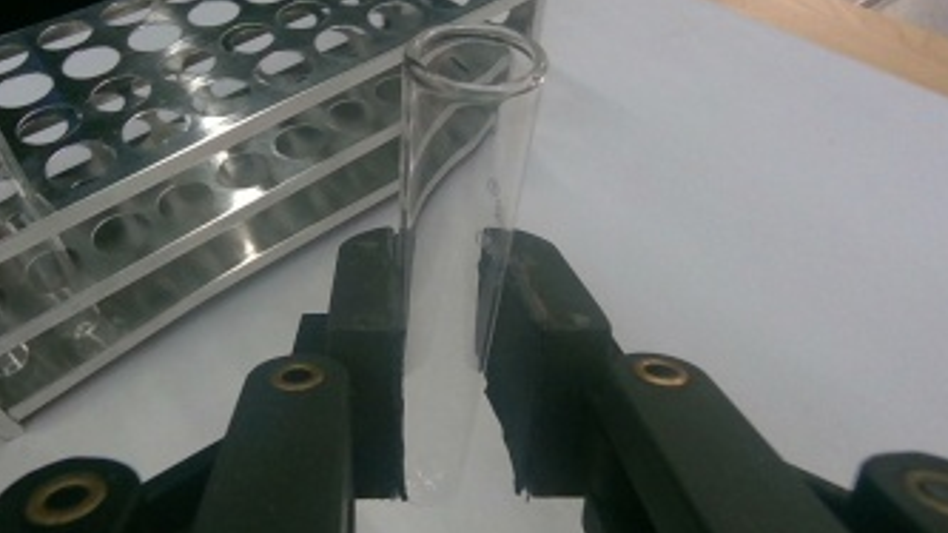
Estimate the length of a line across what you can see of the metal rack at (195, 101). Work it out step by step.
Actual size ≈ 11.4 cm
Edge pixels: (103, 1), (269, 264)
Apparent size = √((269 - 103)² + (264 - 1)²) = 311 px
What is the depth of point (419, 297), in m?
0.072
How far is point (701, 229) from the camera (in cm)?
24.9
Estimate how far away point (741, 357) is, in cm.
21.2
